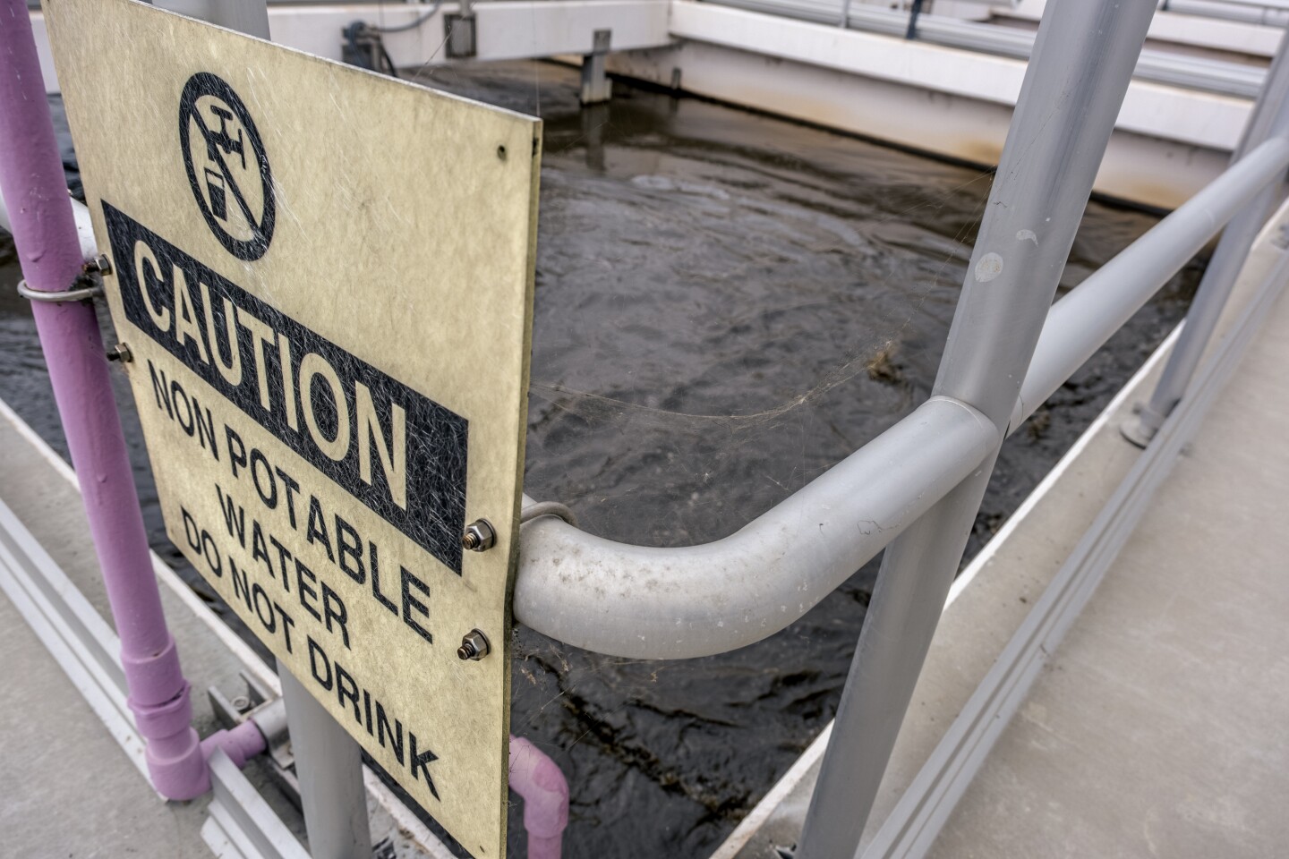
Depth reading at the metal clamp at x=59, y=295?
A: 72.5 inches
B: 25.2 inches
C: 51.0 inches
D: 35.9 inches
B: 25.2 inches
